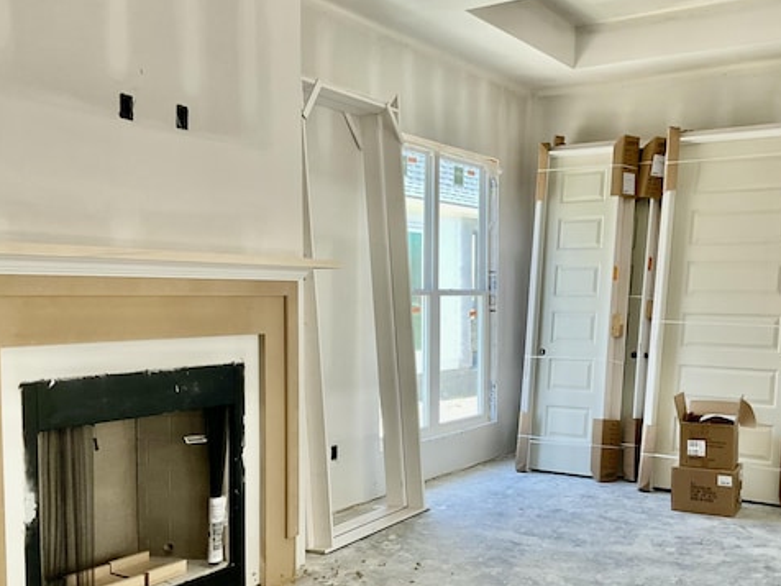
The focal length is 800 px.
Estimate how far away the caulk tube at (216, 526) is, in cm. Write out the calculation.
Edge pixels: (218, 496), (216, 564)
Actual span ≈ 29.4 cm
Span in pixels = √((218 - 216)² + (564 - 496)²) = 68 px
Distance from the camera = focal length × actual span / span in pixels = 800 × 29.4 / 68 = 345.9 cm
